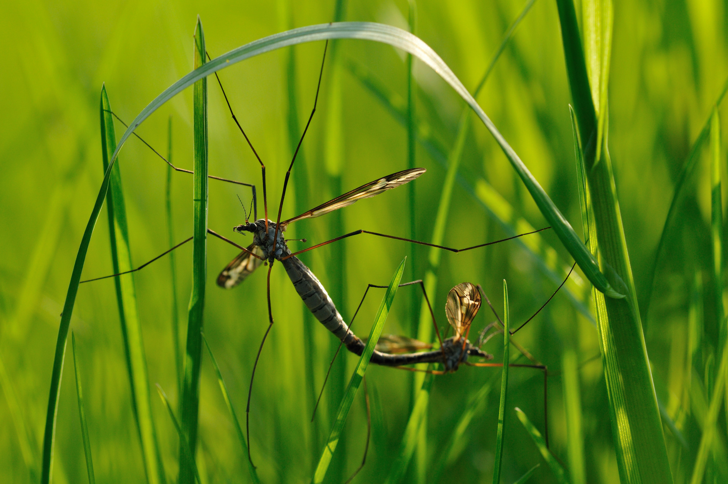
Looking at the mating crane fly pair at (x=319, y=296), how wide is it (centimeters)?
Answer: I'd say 3.9 centimeters.
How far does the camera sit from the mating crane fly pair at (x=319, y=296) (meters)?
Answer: The depth is 0.059 meters.
